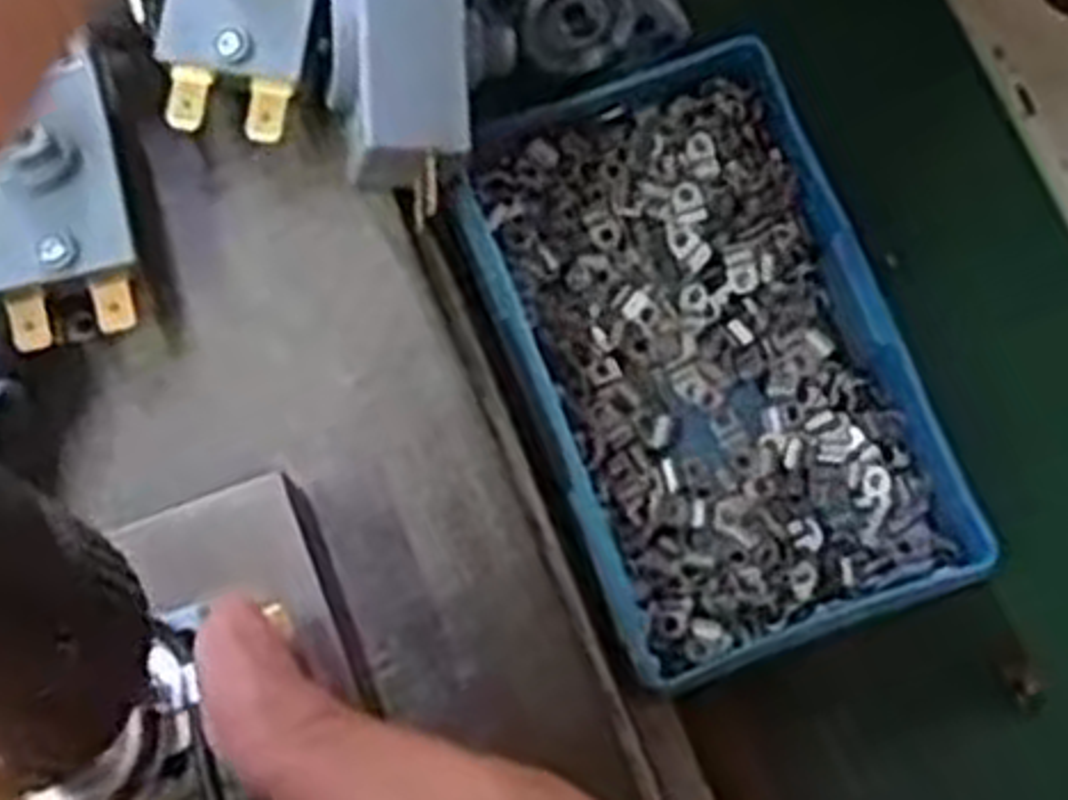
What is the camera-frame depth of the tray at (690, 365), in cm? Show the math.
Edges: (603, 84), (826, 637)
Physical span parallel to the image plane: about 11.6 cm
Span in pixels = sqrt((826 - 603)^2 + (637 - 84)^2) = 596 px
Focal length: about 1590 px
Depth = focal length * physical span / span in pixels = 1590 * 11.6 / 596 = 30.9 cm
